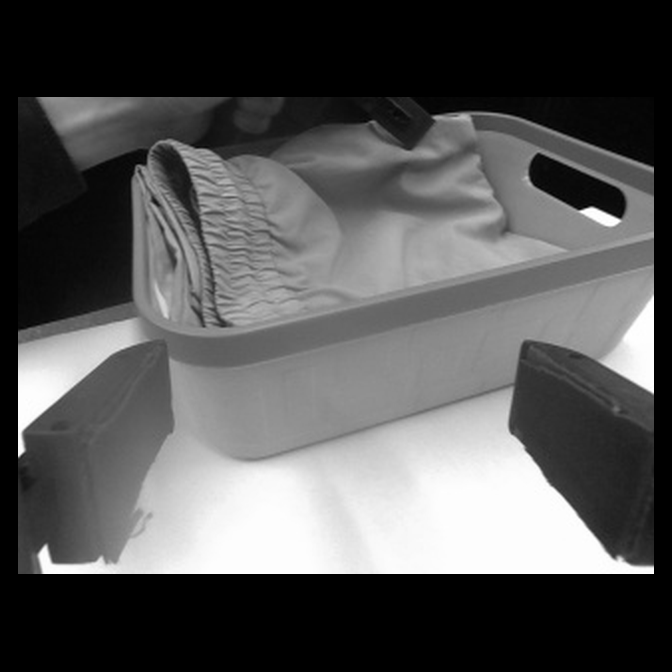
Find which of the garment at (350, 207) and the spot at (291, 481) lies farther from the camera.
the garment at (350, 207)
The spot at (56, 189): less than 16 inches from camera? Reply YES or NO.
YES
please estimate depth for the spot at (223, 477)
about 7.9 inches
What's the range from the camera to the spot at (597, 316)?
about 8.6 inches
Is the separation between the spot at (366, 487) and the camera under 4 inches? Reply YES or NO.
NO
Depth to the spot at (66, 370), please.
about 9.9 inches
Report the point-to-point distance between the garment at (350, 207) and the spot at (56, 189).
about 7.4 inches
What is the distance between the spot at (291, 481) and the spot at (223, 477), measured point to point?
about 1.3 inches
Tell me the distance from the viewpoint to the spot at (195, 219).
about 9.5 inches
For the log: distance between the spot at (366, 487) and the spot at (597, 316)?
about 5.5 inches
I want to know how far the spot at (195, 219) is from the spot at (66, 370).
about 4.8 inches
